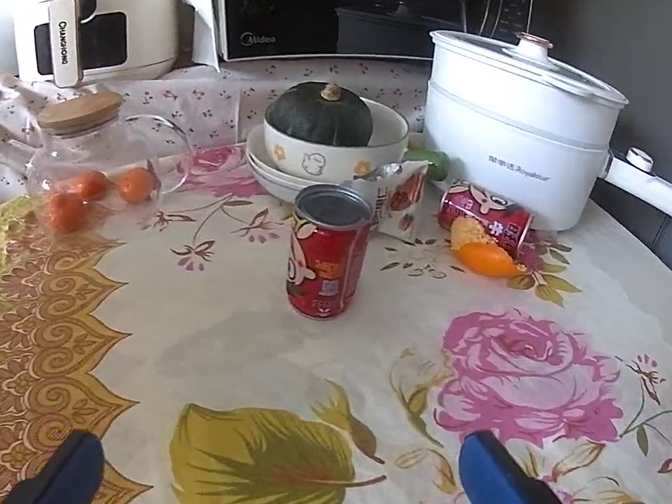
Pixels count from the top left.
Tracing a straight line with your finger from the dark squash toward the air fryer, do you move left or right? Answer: left
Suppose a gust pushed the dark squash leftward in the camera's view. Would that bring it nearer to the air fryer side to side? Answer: yes
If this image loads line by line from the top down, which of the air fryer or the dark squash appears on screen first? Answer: the air fryer
